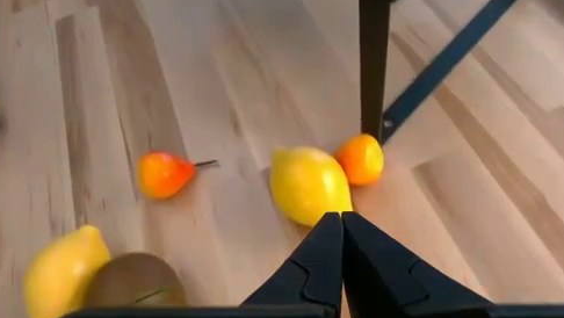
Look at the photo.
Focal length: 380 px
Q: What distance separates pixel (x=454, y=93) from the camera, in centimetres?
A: 25.8 centimetres.
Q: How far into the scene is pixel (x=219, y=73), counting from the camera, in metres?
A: 0.312 metres.
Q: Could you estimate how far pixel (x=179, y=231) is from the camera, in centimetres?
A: 25.4 centimetres.
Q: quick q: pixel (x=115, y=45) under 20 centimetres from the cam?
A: No.
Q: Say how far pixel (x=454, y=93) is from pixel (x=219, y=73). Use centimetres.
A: 18.1 centimetres.
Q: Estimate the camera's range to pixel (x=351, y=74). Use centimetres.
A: 28.4 centimetres.
